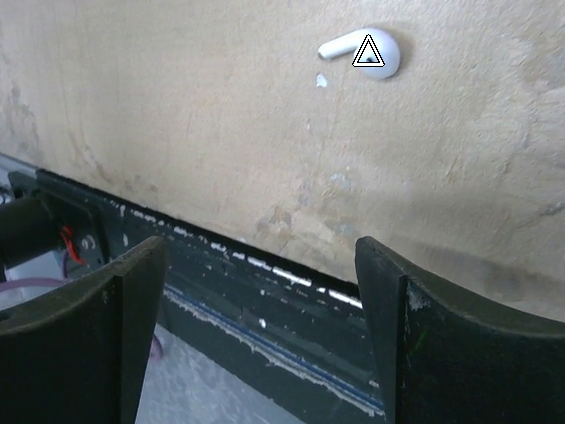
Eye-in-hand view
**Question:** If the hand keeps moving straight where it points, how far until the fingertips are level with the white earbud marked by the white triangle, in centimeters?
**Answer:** About 4.7 centimeters.

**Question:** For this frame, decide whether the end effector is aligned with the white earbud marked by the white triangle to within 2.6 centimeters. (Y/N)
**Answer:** N.

